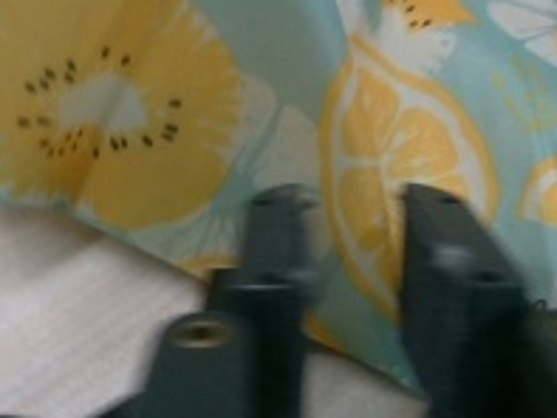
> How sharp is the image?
Rather blurry, especially the gripper.
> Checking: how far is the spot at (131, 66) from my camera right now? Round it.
The spot at (131, 66) has a depth from the camera of 0.09 metres.
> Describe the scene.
Two dark gripper fingers reach in from the bottom of the view, over a piece of teal material printed with yellow kiwi and citrus slices. The material lies on a pale, light-coloured surface that shows at the lower left.
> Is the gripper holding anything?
Unclear; its jaws look open over printed material.
